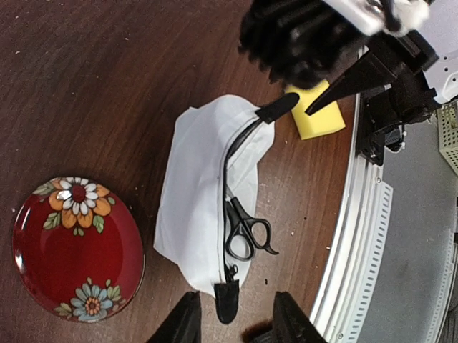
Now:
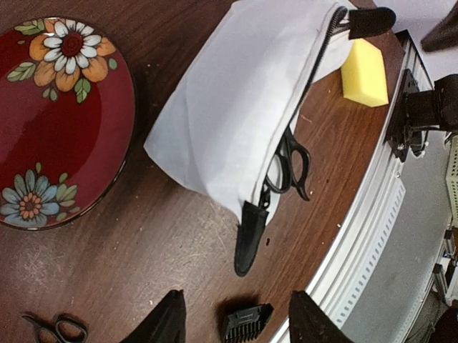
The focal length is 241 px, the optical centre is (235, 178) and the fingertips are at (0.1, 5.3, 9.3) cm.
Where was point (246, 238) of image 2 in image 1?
[222, 304]
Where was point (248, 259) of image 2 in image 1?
[232, 312]
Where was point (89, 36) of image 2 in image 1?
[87, 185]
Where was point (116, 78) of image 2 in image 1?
[118, 210]
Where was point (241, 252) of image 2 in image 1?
[223, 312]
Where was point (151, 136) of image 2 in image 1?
[155, 241]
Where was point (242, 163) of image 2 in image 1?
[206, 265]
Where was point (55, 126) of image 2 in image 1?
[90, 252]
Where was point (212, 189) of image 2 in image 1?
[193, 283]
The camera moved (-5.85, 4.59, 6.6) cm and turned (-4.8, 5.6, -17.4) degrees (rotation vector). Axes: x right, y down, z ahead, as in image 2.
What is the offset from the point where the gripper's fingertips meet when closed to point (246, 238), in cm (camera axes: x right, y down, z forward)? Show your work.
Match in image 1: (222, 304)
Lens distortion: too large to triangulate
Depth by eye ≈ 11.1 cm
Right of the camera = (x - centre x) × depth / focal length = (246 - 235) × 11.1 / 241 = 0.5 cm
Down from the camera = (y - centre y) × depth / focal length = (238 - 178) × 11.1 / 241 = 2.8 cm
Offset = (right, down, depth) - fingertips = (0.5, 2.8, 11.1) - (0.1, 5.3, 9.3) = (0.4, -2.5, 1.8) cm
Between the fingers? no
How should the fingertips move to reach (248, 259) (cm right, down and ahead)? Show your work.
Match in image 1: (232, 312)
Lens distortion: too large to triangulate
Depth by eye ≈ 11.1 cm
Right of the camera ≈ 0.6 cm
Down from the camera ≈ 3.9 cm
Offset = (right, down, depth) - fingertips = (0.6, 3.9, 11.1) - (0.1, 5.3, 9.3) = (0.5, -1.4, 1.8) cm
Between the fingers? no
